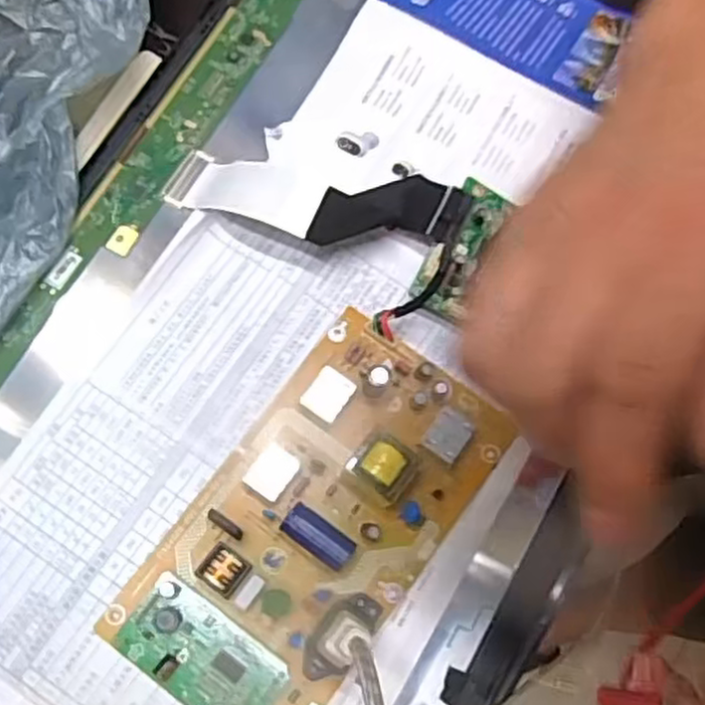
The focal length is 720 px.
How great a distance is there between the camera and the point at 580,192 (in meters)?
0.23

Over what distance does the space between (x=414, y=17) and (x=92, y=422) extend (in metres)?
0.30

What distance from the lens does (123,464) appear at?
36.1 centimetres

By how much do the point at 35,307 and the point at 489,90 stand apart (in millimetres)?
286

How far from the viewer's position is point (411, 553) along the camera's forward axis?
1.185 feet

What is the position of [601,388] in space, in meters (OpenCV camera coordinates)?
(0.061, 0.010, 0.188)

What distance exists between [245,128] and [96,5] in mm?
110

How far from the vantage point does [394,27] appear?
452 mm

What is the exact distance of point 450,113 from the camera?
1.465ft

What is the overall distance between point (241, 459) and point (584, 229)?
0.21 meters

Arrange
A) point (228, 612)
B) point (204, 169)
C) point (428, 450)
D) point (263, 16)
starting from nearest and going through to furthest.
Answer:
point (228, 612)
point (428, 450)
point (204, 169)
point (263, 16)

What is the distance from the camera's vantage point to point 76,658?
32.5 centimetres

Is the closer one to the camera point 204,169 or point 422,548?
point 422,548

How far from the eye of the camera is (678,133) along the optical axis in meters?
0.23

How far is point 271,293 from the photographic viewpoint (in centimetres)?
40.2

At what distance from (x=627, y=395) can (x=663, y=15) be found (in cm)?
15.0

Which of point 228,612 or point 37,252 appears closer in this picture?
point 228,612

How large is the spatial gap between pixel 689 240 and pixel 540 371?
0.157 ft

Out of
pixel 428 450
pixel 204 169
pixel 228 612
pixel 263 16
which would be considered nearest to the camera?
pixel 228 612

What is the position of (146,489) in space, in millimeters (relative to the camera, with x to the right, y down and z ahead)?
(-107, 72, 359)

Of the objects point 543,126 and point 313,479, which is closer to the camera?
point 313,479

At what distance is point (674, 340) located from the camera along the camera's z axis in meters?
0.19

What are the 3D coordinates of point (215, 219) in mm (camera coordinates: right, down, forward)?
(-79, -72, 410)
